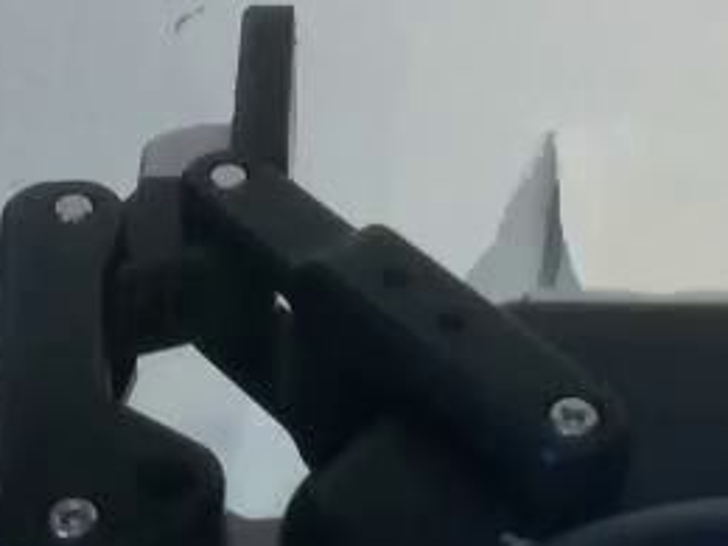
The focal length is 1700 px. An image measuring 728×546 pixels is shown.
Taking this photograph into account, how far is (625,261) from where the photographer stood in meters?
0.741

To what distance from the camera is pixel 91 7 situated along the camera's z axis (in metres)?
0.660

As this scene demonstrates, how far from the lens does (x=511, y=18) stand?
65.4cm

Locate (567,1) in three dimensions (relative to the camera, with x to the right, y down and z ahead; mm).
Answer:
(77, -103, 647)

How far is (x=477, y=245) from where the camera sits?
0.739 m

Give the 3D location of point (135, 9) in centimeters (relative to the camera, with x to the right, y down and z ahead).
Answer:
(-8.8, -10.2, 66.0)

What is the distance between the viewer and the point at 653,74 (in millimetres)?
670

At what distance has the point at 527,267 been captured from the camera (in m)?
0.740

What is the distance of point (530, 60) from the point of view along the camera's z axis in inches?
26.28

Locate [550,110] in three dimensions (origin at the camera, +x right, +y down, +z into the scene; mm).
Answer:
(75, -66, 685)

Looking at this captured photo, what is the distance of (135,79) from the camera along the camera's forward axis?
0.685 metres

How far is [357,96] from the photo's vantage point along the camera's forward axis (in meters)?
0.686
